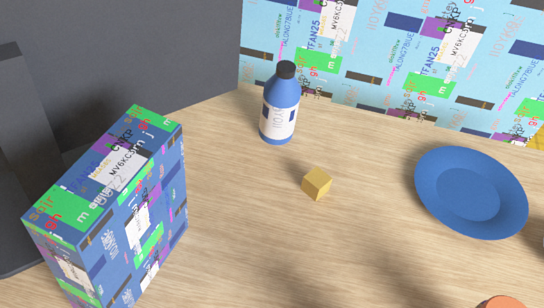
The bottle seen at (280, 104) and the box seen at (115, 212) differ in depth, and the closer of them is the box.
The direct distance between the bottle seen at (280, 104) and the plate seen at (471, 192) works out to 13.7 inches.
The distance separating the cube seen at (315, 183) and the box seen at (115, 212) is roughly 13.3 inches.
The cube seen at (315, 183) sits 27.8 inches from the camera.
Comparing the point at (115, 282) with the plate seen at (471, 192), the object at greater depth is the plate seen at (471, 192).
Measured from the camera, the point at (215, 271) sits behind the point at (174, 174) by 3.5 inches.
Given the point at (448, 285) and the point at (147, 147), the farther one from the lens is the point at (448, 285).
